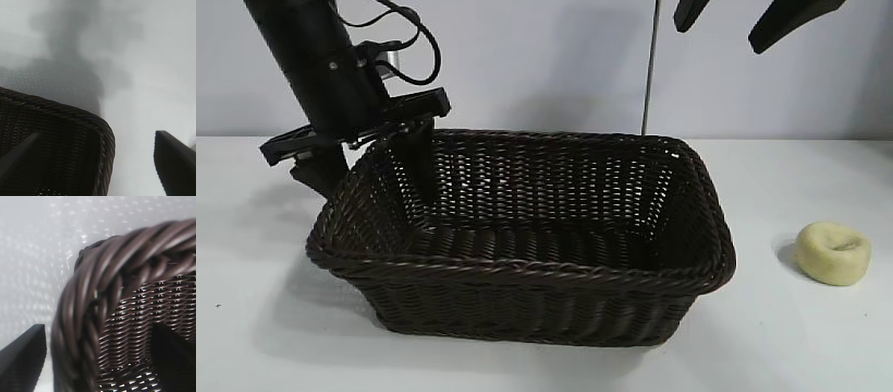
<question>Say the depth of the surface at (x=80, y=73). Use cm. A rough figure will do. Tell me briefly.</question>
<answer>The surface at (x=80, y=73) appears at a camera distance of 37cm.</answer>
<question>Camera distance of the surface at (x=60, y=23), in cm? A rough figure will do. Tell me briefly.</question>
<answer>The surface at (x=60, y=23) sits 39cm from the camera.</answer>
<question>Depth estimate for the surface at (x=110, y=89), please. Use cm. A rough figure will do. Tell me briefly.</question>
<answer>The surface at (x=110, y=89) lies at roughly 36cm from the camera.</answer>
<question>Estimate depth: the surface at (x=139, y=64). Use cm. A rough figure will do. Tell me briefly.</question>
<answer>The camera depth at the surface at (x=139, y=64) is 35cm.</answer>
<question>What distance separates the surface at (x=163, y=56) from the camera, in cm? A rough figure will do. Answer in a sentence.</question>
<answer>The estimated depth of the surface at (x=163, y=56) from the camera is 34cm.</answer>
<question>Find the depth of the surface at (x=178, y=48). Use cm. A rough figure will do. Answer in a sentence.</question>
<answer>The picture puts the surface at (x=178, y=48) at a depth of 34cm.</answer>
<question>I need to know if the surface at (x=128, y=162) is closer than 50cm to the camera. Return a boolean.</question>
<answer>true</answer>
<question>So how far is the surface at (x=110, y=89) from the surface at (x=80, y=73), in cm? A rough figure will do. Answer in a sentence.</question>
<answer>The vector from the surface at (x=110, y=89) to the surface at (x=80, y=73) has a length of 6cm.</answer>
